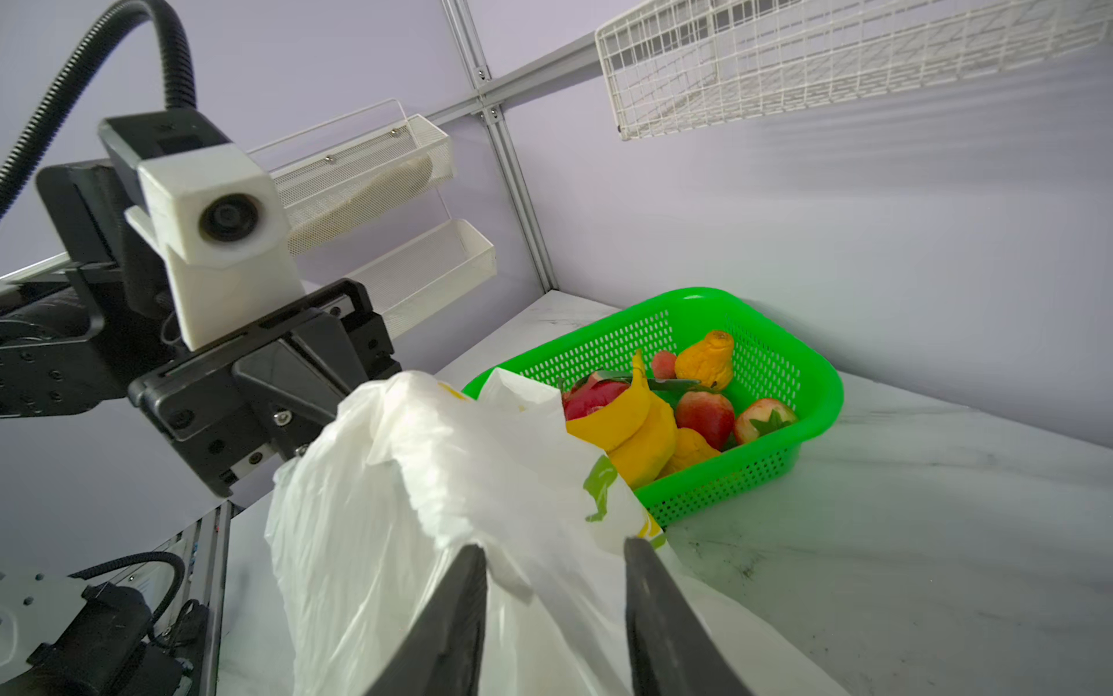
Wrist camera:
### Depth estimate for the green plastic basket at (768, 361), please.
41.1 cm

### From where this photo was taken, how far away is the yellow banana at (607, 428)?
34.5 cm

